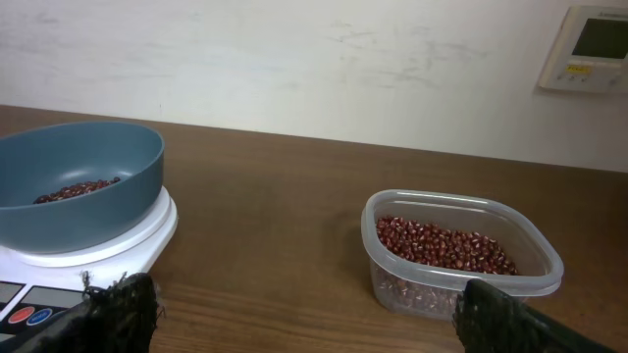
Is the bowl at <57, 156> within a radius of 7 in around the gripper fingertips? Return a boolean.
false
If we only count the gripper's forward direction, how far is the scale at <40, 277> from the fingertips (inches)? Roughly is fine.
5 in
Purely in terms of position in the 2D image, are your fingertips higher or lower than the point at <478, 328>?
higher
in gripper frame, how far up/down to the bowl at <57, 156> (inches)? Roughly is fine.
2 in down
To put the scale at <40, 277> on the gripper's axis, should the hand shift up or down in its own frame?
down
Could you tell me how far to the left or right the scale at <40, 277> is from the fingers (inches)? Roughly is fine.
9 in left
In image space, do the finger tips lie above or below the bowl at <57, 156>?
below
